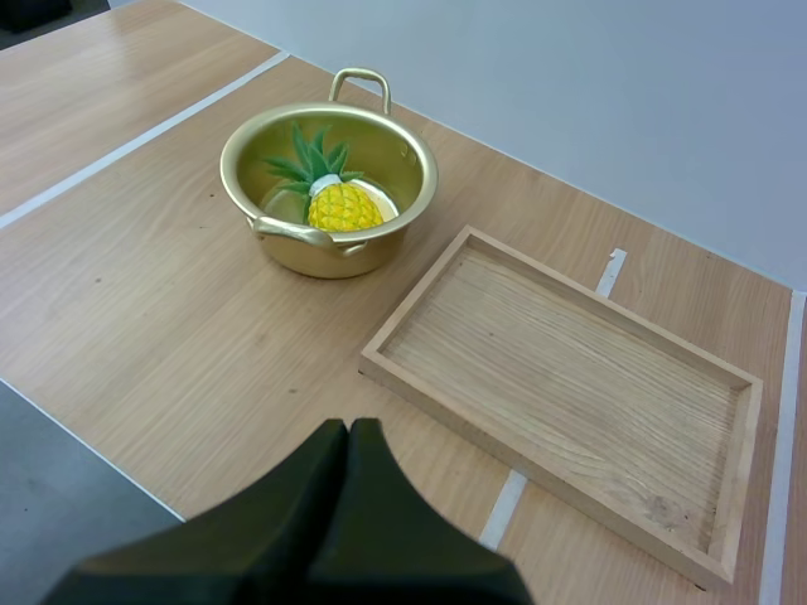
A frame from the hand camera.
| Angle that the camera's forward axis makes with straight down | 37 deg |
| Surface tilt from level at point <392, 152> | 82 deg |
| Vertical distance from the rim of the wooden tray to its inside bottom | 0.6 inches |
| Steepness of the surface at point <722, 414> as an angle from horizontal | 2 deg |
